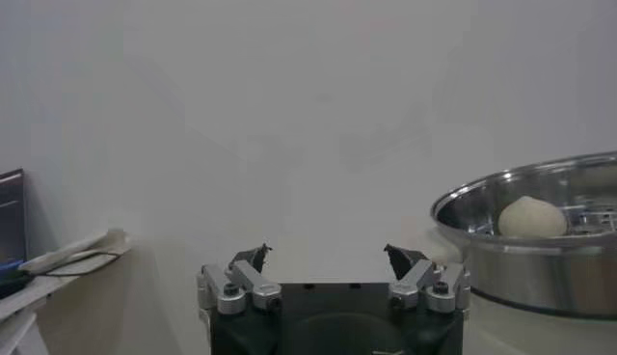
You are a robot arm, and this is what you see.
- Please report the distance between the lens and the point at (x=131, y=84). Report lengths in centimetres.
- 69.3 centimeters
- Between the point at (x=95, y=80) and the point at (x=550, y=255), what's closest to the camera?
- The point at (x=550, y=255)
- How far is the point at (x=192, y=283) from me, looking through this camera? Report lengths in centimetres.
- 73.7 centimeters
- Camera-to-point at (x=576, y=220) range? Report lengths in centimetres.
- 43.2 centimeters
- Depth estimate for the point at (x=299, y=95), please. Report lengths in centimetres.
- 66.2 centimeters
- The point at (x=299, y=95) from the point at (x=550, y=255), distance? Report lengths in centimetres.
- 51.4 centimeters
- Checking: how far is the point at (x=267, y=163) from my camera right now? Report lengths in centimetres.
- 68.7 centimeters
